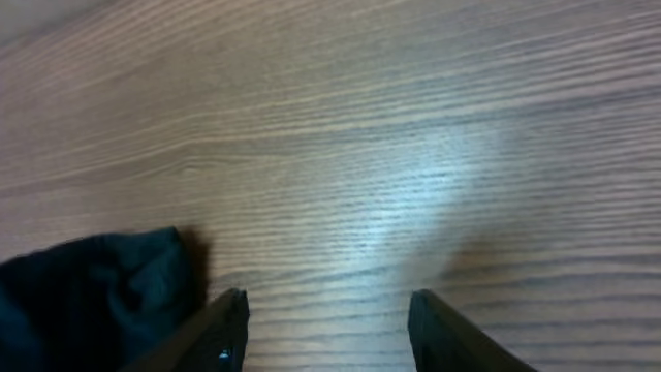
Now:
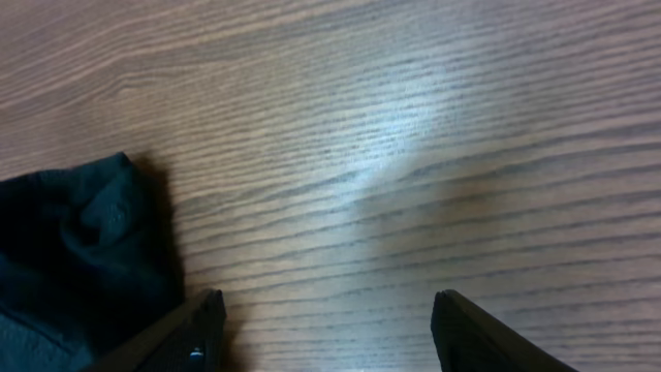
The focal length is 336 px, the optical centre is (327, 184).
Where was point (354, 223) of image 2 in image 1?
[383, 315]
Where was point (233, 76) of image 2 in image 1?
[285, 170]
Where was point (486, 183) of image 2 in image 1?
[509, 292]
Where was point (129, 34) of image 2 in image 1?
[200, 124]
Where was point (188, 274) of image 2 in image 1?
hidden
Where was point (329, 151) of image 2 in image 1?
[365, 245]
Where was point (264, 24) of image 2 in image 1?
[316, 129]
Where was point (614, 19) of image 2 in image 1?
[623, 160]
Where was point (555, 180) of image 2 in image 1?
[575, 297]
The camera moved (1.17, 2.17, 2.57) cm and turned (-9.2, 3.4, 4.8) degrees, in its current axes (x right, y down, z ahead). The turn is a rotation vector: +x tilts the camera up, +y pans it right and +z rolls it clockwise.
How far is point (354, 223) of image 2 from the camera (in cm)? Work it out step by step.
Same point in image 1: (383, 315)
Lens distortion: small
Corrected for the turn = (383, 315) rotated by (9.2, -3.4, -4.8) degrees = (369, 251)
Disparity in y = 251 - 223 = 28 px
Pixels from centre = 251 - 184 = 67 px
Depth = (focal length * move down - pixels from centre * move ahead) / disparity = (336 * 2.17 - 67 * 2.57) / 28 = (729.12 - 172.19) / 28 = 556.93 / 28 = 19.9 cm
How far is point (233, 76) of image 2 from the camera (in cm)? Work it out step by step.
Same point in image 1: (285, 170)
Lens distortion: small
Corrected for the turn = (285, 170) rotated by (9.2, -3.4, -4.8) degrees = (260, 119)
Disparity in y = 119 - 76 = 43 px
Pixels from centre = 119 - 184 = -65 px
Depth = (focal length * move down - pixels from centre * move ahead) / disparity = (336 * 2.17 - (-65) * 2.57) / 43 = (729.12 - (-167.05)) / 43 = 896.17 / 43 = 20.8 cm
